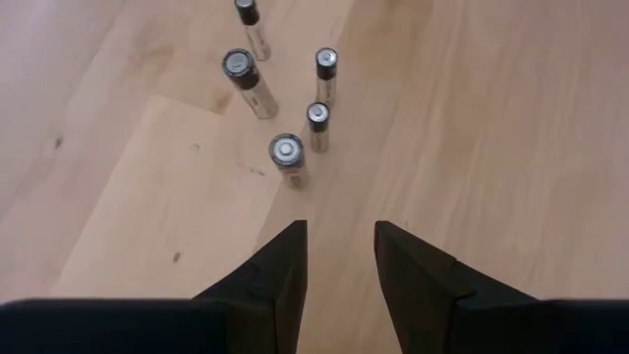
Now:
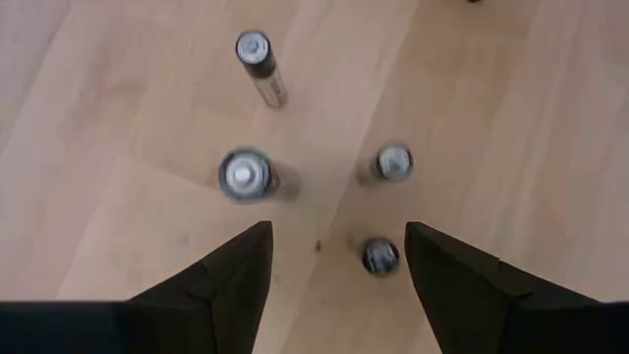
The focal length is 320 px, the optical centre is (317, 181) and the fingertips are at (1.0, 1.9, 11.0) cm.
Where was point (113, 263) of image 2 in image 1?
[143, 168]
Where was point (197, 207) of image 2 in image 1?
[204, 126]
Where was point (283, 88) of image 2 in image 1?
[267, 43]
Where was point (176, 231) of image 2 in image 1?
[190, 142]
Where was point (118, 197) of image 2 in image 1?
[149, 122]
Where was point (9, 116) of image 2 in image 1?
[79, 73]
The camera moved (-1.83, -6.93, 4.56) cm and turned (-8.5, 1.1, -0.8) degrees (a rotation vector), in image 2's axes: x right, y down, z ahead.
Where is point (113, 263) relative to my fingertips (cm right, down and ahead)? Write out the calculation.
Same point in image 1: (143, 168)
Lens distortion: small
Without the rotation = (143, 168) rotated by (8.5, -1.1, 0.8) degrees = (132, 117)
Disparity in y = 117 − 263 = -146 px
Pixels from centre = 117 − 181 = -64 px
Depth = (focal length × move down − pixels from centre × move ahead) / disparity = (320 × (-6.93) − (-64) × 4.56) / (-146) = (-2217.6 − (-291.84)) / (-146) = -1925.76 / (-146) = 13.2 cm
Right of the camera = (x − centre x) × depth / focal length = (113 − 317) × 13.2 / 320 = -8.4 cm
Down from the camera = (y − centre y) × depth / focal length = (263 − 181) × 13.2 / 320 = 3.4 cm
From the fingertips = (right, down, depth) − fingertips = (-8.4, 3.4, 13.2) − (1.0, 1.9, 11.0) = (-9.4, 1.5, 2.2) cm
Between the fingers? no
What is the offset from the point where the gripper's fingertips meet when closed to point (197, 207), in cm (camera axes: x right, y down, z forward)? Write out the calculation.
Same point in image 1: (204, 126)
Lens distortion: small
Without the rotation = (204, 126) rotated by (8.5, -1.1, 0.8) degrees = (194, 73)
Disparity in y = 73 − 207 = -134 px
Pixels from centre = 73 − 181 = -108 px
Depth = (focal length × move down − pixels from centre × move ahead) / disparity = (320 × (-6.93) − (-108) × 4.56) / (-134) = (-2217.6 − (-492.48)) / (-134) = -1725.12 / (-134) = 12.9 cm
Right of the camera = (x − centre x) × depth / focal length = (197 − 317) × 12.9 / 320 = -4.8 cm
Down from the camera = (y − centre y) × depth / focal length = (207 − 181) × 12.9 / 320 = 1.0 cm
From the fingertips = (right, down, depth) − fingertips = (-4.8, 1.0, 12.9) − (1.0, 1.9, 11.0) = (-5.8, -0.9, 1.9) cm
Between the fingers? no
